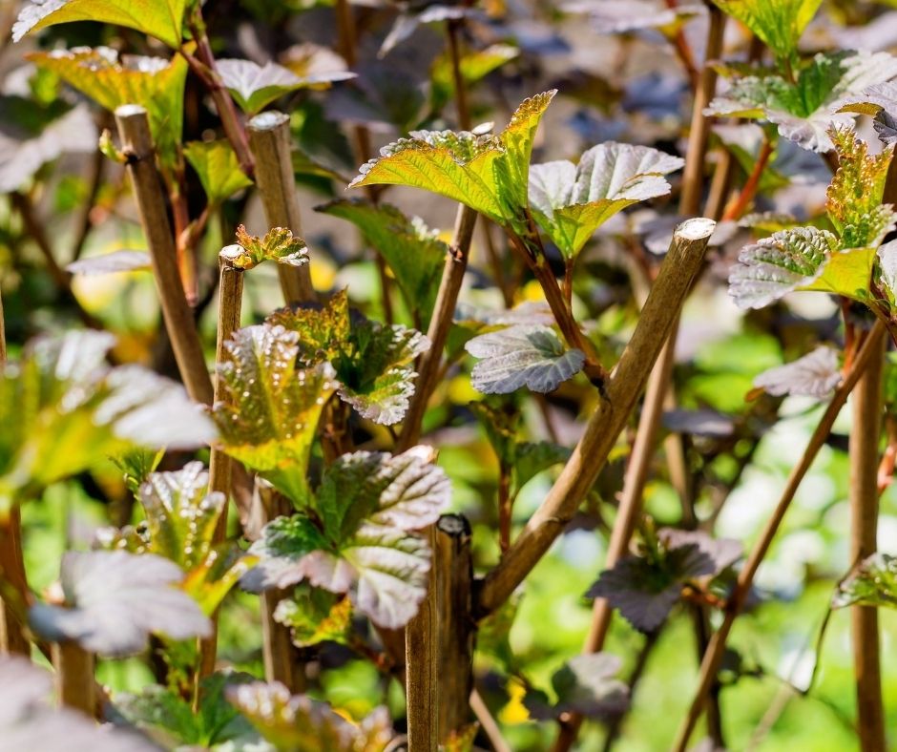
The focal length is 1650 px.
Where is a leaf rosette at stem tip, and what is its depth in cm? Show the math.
Position in the image: (360, 534)
Edges: (251, 590), (448, 481)
Size in pixels = √((448 - 251)² + (590 - 481)²) = 225 px
Actual size ≈ 4.9 cm
Distance = focal length · actual size / size in pixels = 1650 · 4.9 / 225 = 35.9 cm
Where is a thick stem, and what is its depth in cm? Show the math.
Position in the image: (218, 455)
Edges: (210, 673), (233, 245)
Size in pixels = √((233 - 210)² + (673 - 245)²) = 429 px
Actual size ≈ 10.4 cm
Distance = focal length · actual size / size in pixels = 1650 · 10.4 / 429 = 40.0 cm
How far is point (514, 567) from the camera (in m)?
0.451
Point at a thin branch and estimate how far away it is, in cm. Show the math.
Position in the image: (604, 413)
Edges: (484, 614), (710, 221)
Size in pixels = √((710 - 484)² + (614 - 221)²) = 453 px
Actual size ≈ 11.6 cm
Distance = focal length · actual size / size in pixels = 1650 · 11.6 / 453 = 42.3 cm
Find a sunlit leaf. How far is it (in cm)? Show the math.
Position in the image: (467, 163)
Edges: (352, 180), (528, 157)
Size in pixels = √((528 - 352)² + (180 - 157)²) = 177 px
Actual size ≈ 4.2 cm
Distance = focal length · actual size / size in pixels = 1650 · 4.2 / 177 = 39.2 cm
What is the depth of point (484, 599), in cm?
46.1
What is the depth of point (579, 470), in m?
0.432
